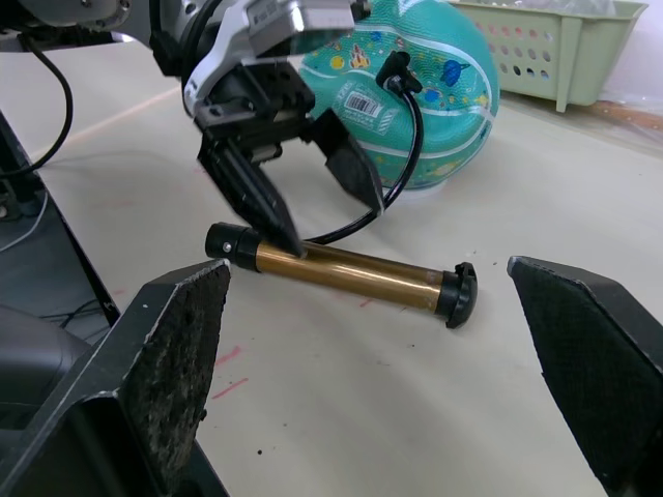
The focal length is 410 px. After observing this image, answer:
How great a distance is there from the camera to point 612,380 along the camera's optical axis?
0.066 meters

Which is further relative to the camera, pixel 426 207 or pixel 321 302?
pixel 426 207

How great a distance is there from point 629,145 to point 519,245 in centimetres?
28.7

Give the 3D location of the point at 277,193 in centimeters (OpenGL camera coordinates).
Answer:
(-2.9, 2.6, -21.7)

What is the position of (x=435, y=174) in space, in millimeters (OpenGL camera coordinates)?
(87, 56, -335)

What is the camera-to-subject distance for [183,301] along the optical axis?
74mm

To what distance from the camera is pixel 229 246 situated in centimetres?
28.4

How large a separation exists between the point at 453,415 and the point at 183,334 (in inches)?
7.64

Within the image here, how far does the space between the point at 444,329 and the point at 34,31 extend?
332mm

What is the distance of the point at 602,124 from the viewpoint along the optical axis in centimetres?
53.1

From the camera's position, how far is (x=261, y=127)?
0.744ft

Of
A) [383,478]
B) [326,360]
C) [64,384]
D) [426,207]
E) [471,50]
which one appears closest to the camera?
[64,384]

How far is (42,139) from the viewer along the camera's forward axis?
446 millimetres

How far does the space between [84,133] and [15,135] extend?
7.4 centimetres

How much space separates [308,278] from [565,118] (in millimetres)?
463

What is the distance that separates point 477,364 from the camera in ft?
0.818

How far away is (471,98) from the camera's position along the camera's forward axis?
30.2cm

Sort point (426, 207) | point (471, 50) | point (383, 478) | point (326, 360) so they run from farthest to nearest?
point (426, 207) > point (471, 50) > point (326, 360) > point (383, 478)

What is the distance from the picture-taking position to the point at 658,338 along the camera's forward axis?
6.2 cm

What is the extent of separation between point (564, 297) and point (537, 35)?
560mm

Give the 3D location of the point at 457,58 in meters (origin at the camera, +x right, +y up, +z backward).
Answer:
(0.096, 0.139, -0.304)

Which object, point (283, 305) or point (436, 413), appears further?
point (283, 305)

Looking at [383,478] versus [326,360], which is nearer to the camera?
[383,478]
